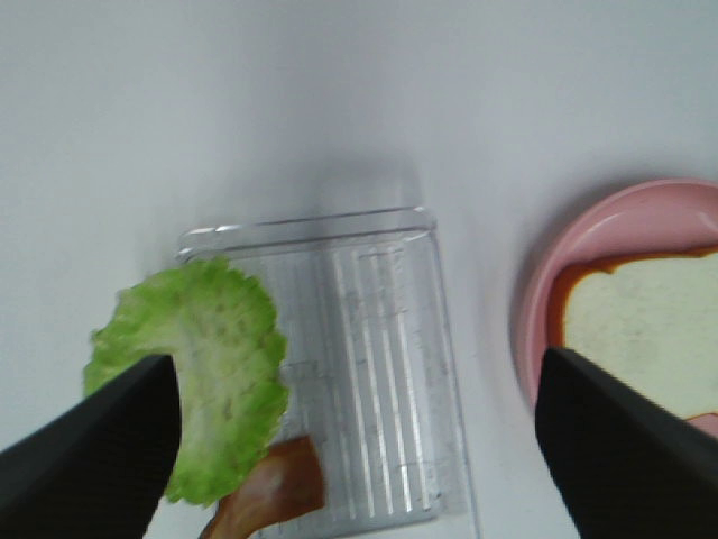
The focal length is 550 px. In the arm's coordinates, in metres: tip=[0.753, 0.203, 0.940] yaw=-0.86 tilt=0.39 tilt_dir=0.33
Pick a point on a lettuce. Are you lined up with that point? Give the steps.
Lettuce: at (208, 314)
Spot straight below the gripper: (295, 295)
Error right in the image ≈ -0.046 m
Error up in the image ≈ -0.005 m
Image right, in the arm's axes = (cos(yaw), sin(yaw)) = (cos(-0.86), sin(-0.86)) = (0.652, -0.758)
Image up, in the arm's axes = (-sin(yaw), cos(yaw)) = (0.758, 0.652)
Move = error right × image right + error up × image up = -0.046 × (0.652, -0.758) + (-0.005) × (0.758, 0.652) = (-0.034, 0.032) m
Goal = tip + move = (0.753, 0.203) + (-0.034, 0.032) = (0.719, 0.235) m
Distance to move = √((-0.034)² + 0.032²) = 0.047 m
Lined up (within 0.02 m)? 0.047 ≥ 0.02, so no
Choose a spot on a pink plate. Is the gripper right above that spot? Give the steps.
Pink plate: at (654, 216)
Spot straight below the gripper: (295, 295)
Error right in the image ≈ 0.224 m
Error up in the image ≈ 0.053 m
Image right, in the arm's axes = (cos(yaw), sin(yaw)) = (cos(-0.86), sin(-0.86)) = (0.652, -0.758)
Image up, in the arm's axes = (-sin(yaw), cos(yaw)) = (0.758, 0.652)
Move = error right × image right + error up × image up = 0.224 × (0.652, -0.758) + 0.053 × (0.758, 0.652) = (0.186, -0.135) m
Goal = tip + move = (0.753, 0.203) + (0.186, -0.135) = (0.939, 0.068) m
Distance to move = √(0.186² + (-0.135)²) = 0.230 m
Lined up (within 0.02 m)? 0.230 ≥ 0.02, so no
